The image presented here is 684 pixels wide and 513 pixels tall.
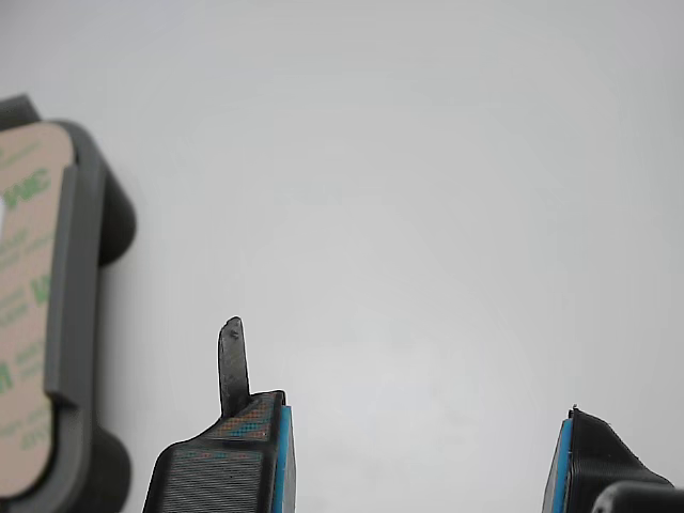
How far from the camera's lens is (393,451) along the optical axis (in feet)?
0.860

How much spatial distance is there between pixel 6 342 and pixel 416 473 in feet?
0.527

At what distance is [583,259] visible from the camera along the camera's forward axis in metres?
0.289

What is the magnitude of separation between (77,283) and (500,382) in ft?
0.528

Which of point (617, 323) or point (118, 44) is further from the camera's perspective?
point (118, 44)

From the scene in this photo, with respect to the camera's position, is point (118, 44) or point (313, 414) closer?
point (313, 414)

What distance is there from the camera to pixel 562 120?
31.8 centimetres

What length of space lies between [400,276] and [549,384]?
73 mm

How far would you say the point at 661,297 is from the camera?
0.279 metres

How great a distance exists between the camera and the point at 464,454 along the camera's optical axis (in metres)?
0.260

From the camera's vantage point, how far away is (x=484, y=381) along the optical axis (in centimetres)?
27.1

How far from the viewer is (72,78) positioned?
35.3cm

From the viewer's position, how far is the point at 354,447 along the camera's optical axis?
0.264 metres

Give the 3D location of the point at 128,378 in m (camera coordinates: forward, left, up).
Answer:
(0.282, 0.090, -0.042)

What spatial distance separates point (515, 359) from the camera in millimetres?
274

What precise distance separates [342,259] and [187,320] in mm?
67

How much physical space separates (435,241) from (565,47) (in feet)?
0.424

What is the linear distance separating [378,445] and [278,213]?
0.105m

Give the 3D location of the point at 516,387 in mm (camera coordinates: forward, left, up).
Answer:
(269, -61, -43)

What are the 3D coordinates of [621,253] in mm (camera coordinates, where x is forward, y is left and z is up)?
(288, -111, 8)
